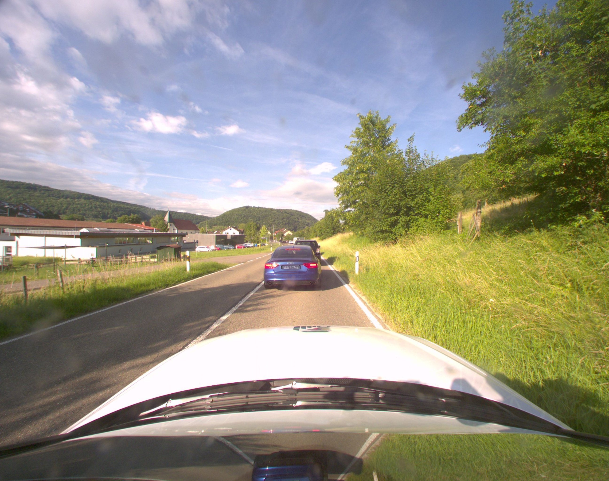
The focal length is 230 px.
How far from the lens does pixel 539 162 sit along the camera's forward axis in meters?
5.52

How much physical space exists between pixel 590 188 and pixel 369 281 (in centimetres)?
605

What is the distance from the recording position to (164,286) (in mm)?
7594

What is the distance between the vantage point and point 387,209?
17.9 meters

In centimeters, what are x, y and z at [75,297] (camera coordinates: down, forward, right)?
(136, 535, -549)

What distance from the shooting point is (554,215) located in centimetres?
660

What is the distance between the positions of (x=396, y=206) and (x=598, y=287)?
13689mm

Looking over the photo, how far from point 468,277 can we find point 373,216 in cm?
1620

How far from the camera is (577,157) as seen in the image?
5139 mm

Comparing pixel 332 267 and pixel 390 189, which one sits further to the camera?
pixel 390 189

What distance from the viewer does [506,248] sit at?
6.12 meters

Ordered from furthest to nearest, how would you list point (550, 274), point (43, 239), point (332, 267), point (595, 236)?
point (43, 239) > point (332, 267) > point (595, 236) > point (550, 274)

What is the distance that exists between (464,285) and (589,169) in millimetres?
4723

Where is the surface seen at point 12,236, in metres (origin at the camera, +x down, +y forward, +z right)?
(-0.44, 45.73, -59.38)

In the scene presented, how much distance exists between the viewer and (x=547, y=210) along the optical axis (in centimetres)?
678

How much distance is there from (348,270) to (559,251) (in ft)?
21.8

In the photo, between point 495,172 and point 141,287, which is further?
point 141,287

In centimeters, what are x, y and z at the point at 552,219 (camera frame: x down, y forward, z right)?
(-60, 698, 746)

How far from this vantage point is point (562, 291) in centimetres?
401

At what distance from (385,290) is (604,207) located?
16.8 feet

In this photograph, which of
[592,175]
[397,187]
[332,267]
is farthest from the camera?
[397,187]

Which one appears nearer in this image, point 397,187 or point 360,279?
point 360,279

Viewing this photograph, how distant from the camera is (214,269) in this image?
11.9 m
